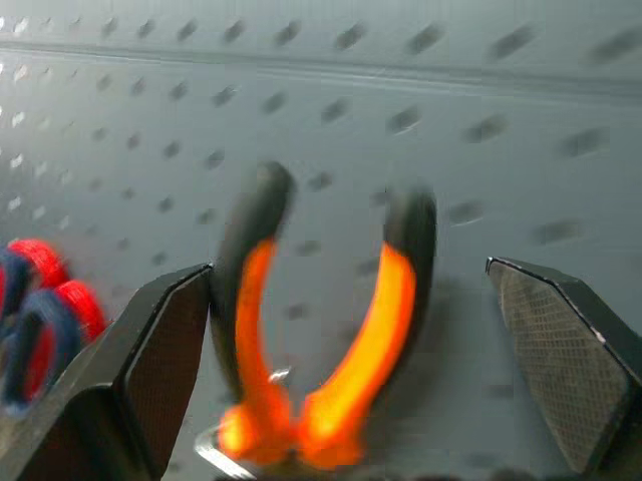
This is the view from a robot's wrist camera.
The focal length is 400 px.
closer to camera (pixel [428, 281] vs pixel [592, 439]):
pixel [592, 439]
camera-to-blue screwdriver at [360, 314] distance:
not found
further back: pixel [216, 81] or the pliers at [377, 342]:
pixel [216, 81]
